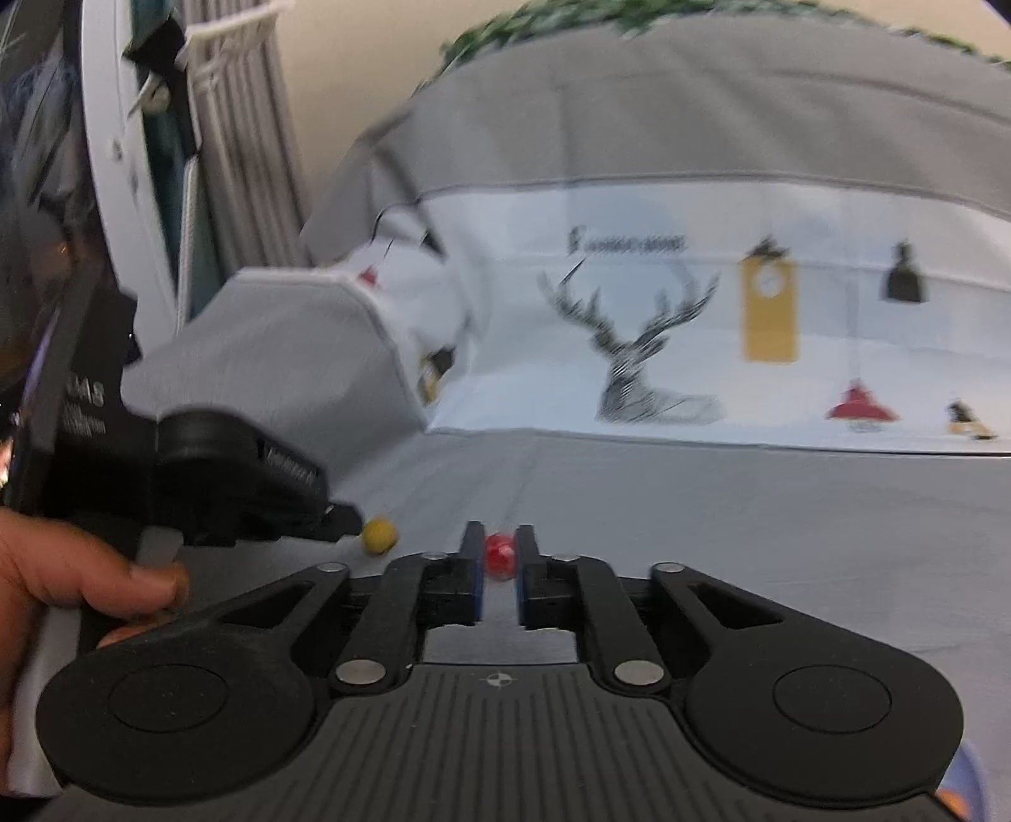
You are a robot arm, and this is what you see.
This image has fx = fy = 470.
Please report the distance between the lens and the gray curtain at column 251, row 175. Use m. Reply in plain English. Around 0.721 m.
